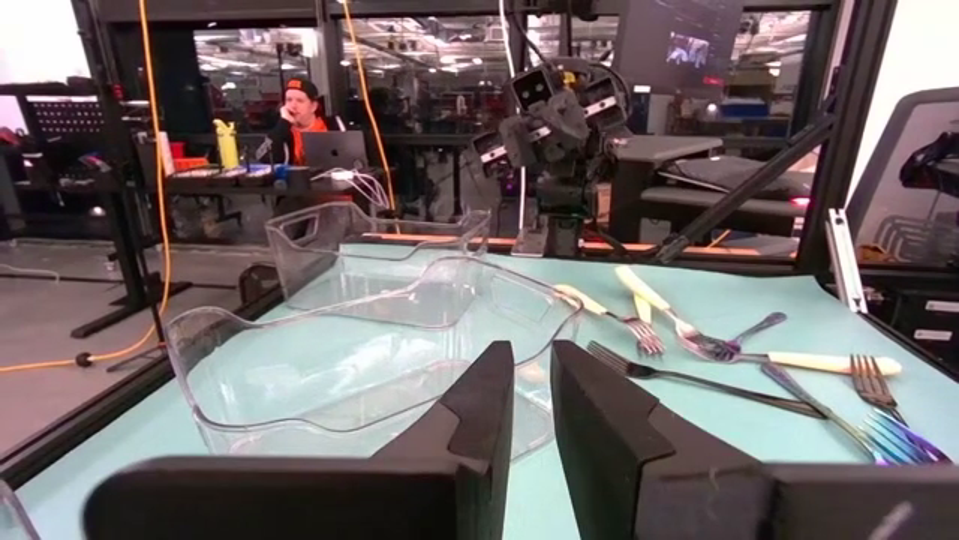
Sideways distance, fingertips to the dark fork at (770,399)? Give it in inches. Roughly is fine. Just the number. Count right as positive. 9
